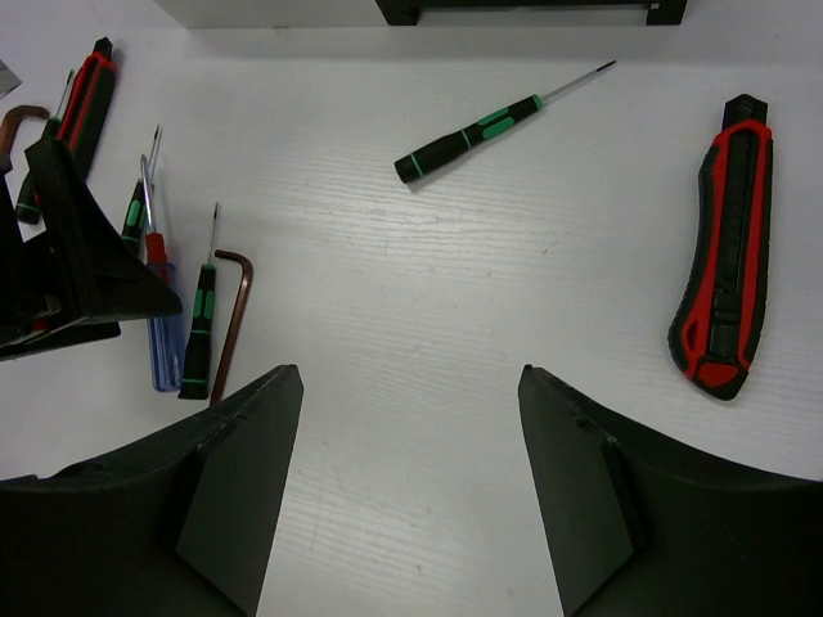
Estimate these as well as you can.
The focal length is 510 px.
Prompt: If you numbered the red-and-black utility knife located at (727, 250) and the green screwdriver located at (470, 135) from left to right, which would get number 1: the red-and-black utility knife located at (727, 250) or the green screwdriver located at (470, 135)?
(A) the red-and-black utility knife (B) the green screwdriver
Response: B

Prompt: Which is safer from a crop that removes the bottom part of the photo, the red-and-black utility knife located at (727, 250) or the green screwdriver located at (470, 135)?
(A) the red-and-black utility knife (B) the green screwdriver
Response: B

Prompt: If someone at the camera is told to take the leftmost of the two, which do they pick, the green screwdriver located at (470, 135) or the red-and-black utility knife located at (727, 250)?
(A) the green screwdriver (B) the red-and-black utility knife
Response: A

